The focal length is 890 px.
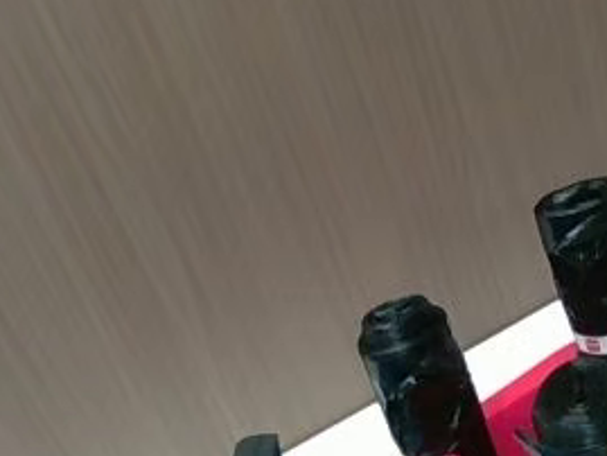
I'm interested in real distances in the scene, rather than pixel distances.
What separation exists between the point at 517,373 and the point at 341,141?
20.4 cm

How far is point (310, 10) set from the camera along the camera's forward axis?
55.4 cm

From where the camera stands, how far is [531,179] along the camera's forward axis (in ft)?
2.09

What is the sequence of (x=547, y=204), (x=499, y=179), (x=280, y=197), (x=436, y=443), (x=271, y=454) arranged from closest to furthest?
1. (x=271, y=454)
2. (x=436, y=443)
3. (x=547, y=204)
4. (x=280, y=197)
5. (x=499, y=179)

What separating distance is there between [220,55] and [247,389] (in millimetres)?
220

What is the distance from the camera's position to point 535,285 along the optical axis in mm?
665

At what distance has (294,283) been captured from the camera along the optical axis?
0.60m

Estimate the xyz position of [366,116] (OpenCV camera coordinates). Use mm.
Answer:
(42, -74, 584)

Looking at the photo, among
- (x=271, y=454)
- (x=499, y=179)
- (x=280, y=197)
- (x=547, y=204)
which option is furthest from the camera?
(x=499, y=179)

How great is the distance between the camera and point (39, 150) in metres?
0.53

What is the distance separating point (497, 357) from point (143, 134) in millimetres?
296

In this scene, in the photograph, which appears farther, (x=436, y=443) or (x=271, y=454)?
(x=436, y=443)

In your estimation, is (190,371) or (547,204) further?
(190,371)

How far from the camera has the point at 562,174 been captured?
2.120 feet

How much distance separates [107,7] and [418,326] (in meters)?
0.27

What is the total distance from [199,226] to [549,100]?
264 millimetres

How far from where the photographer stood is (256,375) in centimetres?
60.5

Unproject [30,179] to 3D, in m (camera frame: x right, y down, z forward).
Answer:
(-0.153, -0.029, 0.528)

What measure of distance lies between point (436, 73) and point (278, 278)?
0.17 m

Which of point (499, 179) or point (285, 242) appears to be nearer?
point (285, 242)

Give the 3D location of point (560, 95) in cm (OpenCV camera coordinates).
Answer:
(18.8, -9.6, 62.8)

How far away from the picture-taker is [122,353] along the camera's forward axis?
572 mm

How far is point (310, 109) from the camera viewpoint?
57.0 centimetres
